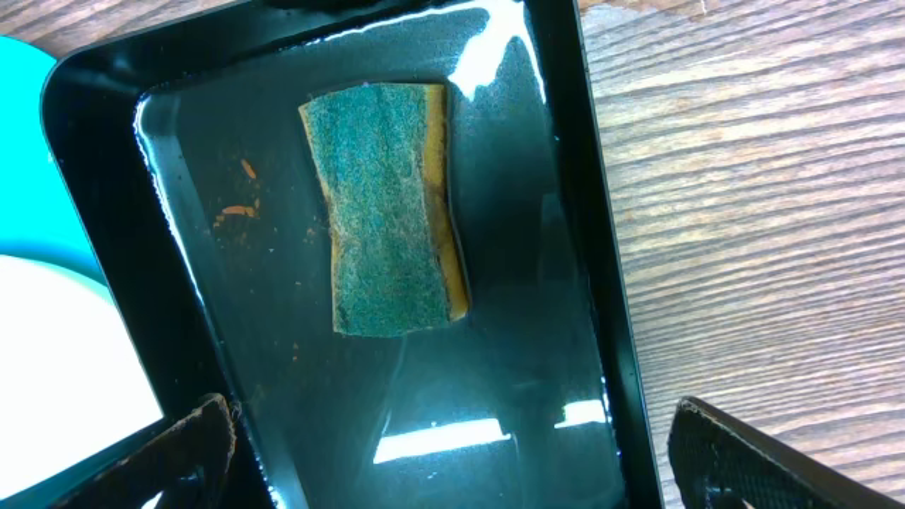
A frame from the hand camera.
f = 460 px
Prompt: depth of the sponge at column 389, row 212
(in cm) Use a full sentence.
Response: The range from the camera to the sponge at column 389, row 212 is 17.2 cm.

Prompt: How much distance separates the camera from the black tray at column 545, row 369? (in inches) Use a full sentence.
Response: The depth of the black tray at column 545, row 369 is 8.3 in.

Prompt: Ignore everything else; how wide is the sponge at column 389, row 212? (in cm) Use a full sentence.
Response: A grasp on the sponge at column 389, row 212 requires a jaw opening of about 4.7 cm.

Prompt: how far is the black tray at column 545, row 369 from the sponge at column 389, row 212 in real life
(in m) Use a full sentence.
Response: The real-world distance between the sponge at column 389, row 212 and the black tray at column 545, row 369 is approximately 0.103 m.

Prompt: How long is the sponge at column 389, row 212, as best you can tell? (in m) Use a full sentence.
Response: Judging from the image, the sponge at column 389, row 212 is about 0.093 m long.

